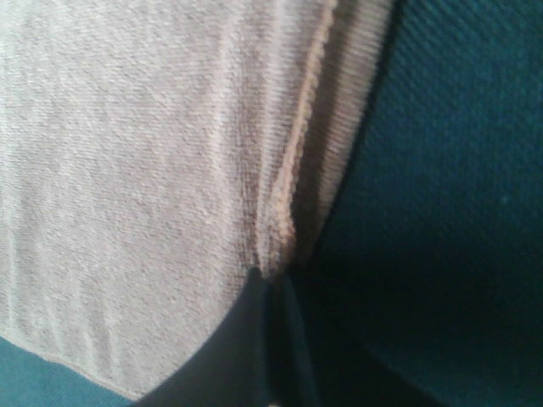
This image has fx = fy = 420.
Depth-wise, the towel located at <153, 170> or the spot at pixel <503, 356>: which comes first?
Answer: the spot at pixel <503, 356>
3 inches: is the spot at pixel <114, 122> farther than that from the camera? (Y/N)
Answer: Y
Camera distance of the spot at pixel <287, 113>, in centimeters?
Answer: ~10.6 centimeters
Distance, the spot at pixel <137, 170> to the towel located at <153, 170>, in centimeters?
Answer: ~0.7 centimeters
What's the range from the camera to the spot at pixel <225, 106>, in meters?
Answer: ~0.117 meters
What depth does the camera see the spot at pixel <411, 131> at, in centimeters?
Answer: ~9.4 centimeters
